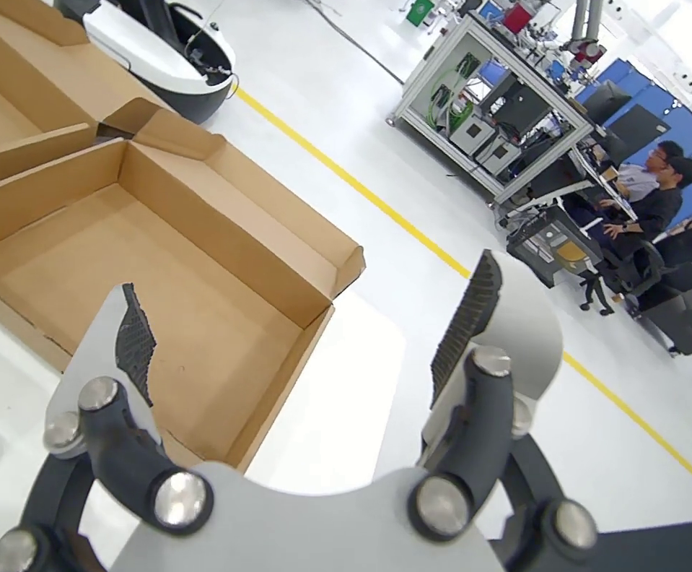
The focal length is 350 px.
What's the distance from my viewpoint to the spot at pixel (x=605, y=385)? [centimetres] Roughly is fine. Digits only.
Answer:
252
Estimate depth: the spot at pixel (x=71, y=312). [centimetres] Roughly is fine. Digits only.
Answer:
31
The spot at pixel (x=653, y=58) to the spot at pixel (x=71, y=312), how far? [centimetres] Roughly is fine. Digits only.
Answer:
760
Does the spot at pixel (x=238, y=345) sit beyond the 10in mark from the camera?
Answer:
yes
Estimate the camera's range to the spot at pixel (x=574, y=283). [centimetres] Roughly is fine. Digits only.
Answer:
318
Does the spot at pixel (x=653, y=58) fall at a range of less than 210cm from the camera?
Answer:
no
